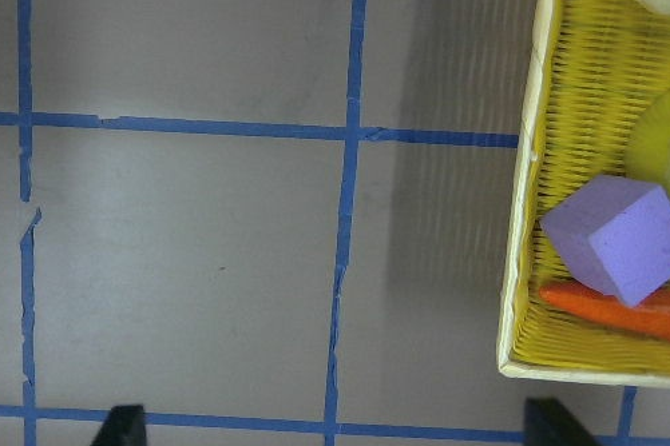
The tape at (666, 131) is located 0.37m from the end effector's fingertips.
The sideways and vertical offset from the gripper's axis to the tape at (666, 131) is 0.24m to the right and 0.07m up.
